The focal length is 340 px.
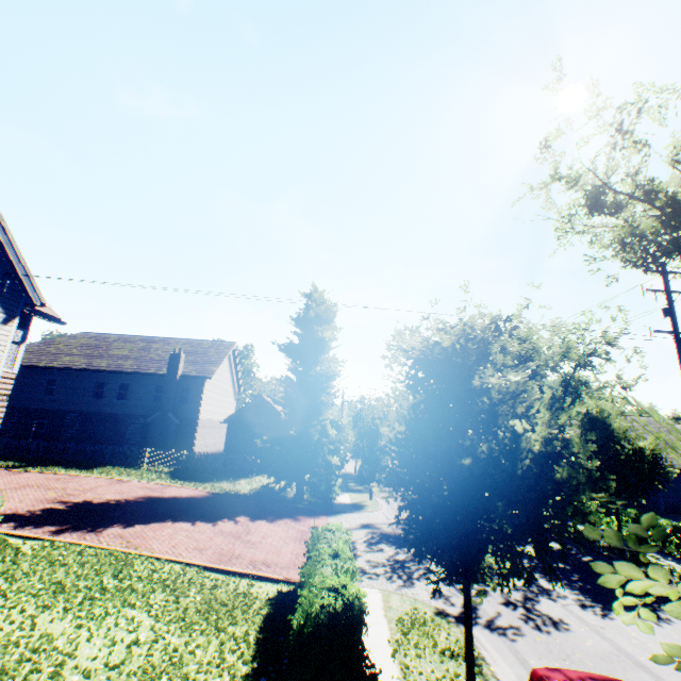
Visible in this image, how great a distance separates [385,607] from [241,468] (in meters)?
17.3

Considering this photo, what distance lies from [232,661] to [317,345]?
18.3m

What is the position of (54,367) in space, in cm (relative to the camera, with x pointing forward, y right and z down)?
(2823, -2369, 225)

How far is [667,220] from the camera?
47.8 feet

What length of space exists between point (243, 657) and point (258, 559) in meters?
5.19

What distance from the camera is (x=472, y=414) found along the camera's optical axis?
690 centimetres

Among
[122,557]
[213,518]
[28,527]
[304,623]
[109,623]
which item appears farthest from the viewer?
[213,518]

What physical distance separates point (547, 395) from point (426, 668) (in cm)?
630

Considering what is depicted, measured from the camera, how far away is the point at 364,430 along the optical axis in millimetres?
25250

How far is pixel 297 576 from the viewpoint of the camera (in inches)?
433

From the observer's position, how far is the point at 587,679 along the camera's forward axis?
5.25 m

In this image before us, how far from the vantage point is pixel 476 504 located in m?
5.62

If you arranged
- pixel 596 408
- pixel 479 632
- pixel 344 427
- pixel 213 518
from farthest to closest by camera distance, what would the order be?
pixel 344 427 > pixel 596 408 > pixel 213 518 > pixel 479 632

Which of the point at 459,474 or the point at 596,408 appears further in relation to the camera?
the point at 596,408

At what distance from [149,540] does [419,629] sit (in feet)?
29.9

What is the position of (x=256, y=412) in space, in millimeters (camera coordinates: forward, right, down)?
(28250, -6930, 5959)

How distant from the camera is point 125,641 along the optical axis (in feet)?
21.7

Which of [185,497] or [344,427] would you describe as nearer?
[185,497]

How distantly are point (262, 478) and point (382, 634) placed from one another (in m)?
17.6

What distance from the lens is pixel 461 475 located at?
5977 millimetres

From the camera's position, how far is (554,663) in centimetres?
754

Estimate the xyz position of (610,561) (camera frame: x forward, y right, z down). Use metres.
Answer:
(14.61, 11.57, 9.47)

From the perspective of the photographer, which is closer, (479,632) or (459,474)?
(459,474)
